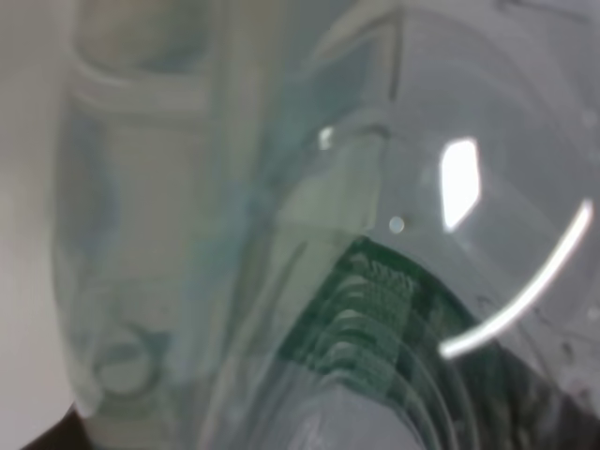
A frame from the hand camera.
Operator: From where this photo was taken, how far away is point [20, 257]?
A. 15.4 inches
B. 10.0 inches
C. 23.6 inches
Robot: B. 10.0 inches
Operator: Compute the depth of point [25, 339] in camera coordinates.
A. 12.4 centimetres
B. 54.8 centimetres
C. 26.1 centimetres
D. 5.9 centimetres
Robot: C. 26.1 centimetres
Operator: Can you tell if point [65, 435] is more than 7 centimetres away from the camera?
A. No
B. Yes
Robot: B. Yes
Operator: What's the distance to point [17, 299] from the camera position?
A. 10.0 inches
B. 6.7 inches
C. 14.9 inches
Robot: A. 10.0 inches
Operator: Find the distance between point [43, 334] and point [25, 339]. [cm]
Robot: 0.9 centimetres
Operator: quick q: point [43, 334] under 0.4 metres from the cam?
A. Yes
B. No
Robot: A. Yes
